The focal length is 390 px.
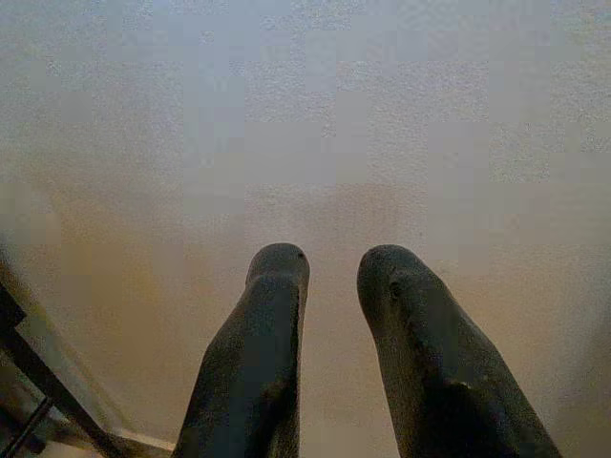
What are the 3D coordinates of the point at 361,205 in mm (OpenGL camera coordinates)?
(42, 13, -296)

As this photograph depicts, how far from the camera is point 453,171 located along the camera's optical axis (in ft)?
0.851

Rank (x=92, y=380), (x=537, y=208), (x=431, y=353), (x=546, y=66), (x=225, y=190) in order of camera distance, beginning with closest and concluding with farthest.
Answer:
(x=431, y=353) → (x=546, y=66) → (x=537, y=208) → (x=225, y=190) → (x=92, y=380)

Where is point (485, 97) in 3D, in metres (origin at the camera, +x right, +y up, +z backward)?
(0.104, 0.073, -0.225)

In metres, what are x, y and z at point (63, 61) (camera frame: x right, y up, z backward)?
(-0.178, 0.119, -0.286)

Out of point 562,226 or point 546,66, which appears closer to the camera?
point 546,66

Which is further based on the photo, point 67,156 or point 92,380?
point 92,380

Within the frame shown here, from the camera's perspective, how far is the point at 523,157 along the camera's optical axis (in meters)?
0.241

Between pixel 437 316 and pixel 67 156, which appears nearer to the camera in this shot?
pixel 437 316

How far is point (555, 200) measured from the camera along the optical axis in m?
0.251

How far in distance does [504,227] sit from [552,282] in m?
0.060

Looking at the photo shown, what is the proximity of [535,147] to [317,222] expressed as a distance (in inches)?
6.25

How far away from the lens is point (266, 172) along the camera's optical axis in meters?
0.299

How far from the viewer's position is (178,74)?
0.269m

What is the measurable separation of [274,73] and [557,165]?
0.185 m

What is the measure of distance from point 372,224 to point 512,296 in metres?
0.123

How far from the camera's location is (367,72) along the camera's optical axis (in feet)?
0.775

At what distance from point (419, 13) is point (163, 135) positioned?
0.201m

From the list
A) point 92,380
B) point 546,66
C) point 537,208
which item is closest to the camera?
point 546,66

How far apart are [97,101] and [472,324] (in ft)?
1.049

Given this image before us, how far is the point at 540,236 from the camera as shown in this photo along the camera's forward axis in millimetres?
268

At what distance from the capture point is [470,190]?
0.868ft

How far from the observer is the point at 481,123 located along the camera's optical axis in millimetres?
235
